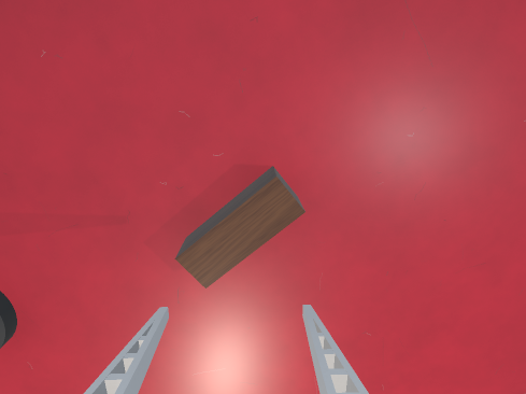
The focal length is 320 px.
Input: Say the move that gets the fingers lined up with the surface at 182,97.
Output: 4.9 centimetres to the left; 10.1 centimetres up.
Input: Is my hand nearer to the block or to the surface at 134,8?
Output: The block.
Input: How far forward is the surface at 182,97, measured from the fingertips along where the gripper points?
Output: 15.6 centimetres.
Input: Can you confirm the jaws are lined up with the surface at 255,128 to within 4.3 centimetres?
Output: No.
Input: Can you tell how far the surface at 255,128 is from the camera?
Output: 27.3 centimetres.
